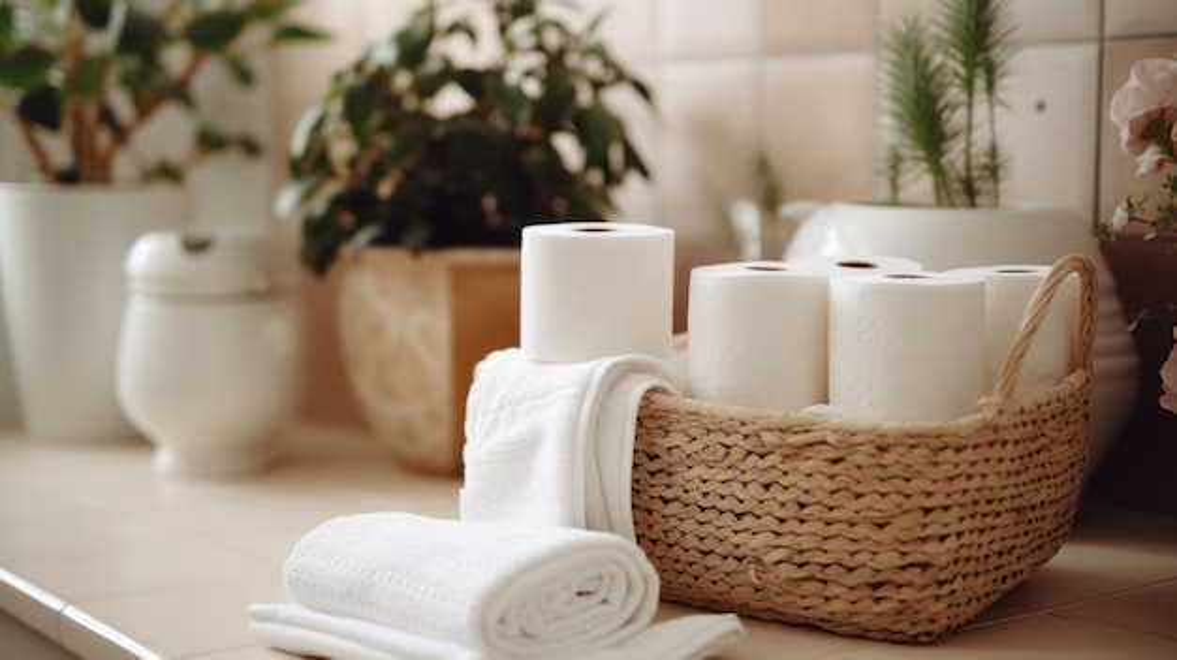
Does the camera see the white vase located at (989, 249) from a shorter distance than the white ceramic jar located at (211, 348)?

Yes

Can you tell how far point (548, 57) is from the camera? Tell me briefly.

Point (548, 57) lies at roughly 2.05 metres from the camera.

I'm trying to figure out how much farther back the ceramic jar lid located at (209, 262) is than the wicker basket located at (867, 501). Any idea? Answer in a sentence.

From the camera, the ceramic jar lid located at (209, 262) is more distant than the wicker basket located at (867, 501) by 0.66 metres.

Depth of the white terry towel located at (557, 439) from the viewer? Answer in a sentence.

Relative to the camera, the white terry towel located at (557, 439) sits at a depth of 1.48 metres.

